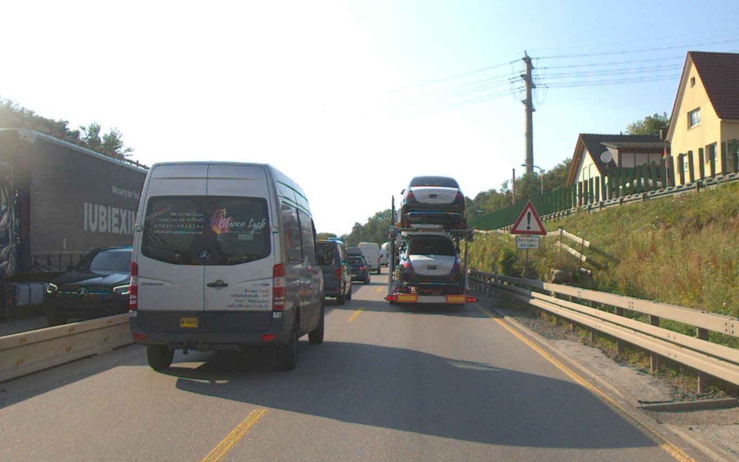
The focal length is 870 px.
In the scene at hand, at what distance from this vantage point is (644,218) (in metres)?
34.3

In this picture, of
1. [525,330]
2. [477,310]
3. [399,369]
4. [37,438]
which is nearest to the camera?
[37,438]

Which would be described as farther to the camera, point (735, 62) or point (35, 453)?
point (735, 62)

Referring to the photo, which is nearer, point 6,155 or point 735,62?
point 6,155

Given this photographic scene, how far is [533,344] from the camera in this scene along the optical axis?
596 inches

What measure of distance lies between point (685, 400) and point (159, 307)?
19.8 feet

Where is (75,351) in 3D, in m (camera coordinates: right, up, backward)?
(-4.18, -1.65, -12.71)

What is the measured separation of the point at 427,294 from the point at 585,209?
18596 millimetres

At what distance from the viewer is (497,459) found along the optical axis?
6630 mm

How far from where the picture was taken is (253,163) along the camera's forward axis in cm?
1050

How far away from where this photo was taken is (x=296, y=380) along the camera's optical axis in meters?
10.9

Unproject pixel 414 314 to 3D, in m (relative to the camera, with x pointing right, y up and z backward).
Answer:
(1.21, -2.14, -23.26)

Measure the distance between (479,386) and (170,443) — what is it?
14.4ft

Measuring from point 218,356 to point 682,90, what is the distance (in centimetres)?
5631

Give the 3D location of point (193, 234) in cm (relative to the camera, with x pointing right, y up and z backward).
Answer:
(-204, -4, -1031)

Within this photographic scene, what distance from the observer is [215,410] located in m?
8.78

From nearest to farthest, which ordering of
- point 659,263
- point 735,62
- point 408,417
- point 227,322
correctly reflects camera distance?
point 408,417 → point 227,322 → point 659,263 → point 735,62

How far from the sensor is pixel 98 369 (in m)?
11.9

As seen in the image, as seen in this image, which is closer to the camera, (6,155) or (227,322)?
(227,322)

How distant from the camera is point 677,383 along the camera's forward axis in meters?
10.1

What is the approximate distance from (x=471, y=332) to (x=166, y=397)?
942 centimetres

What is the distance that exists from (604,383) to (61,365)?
730 cm

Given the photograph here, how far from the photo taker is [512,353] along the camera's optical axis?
45.5ft
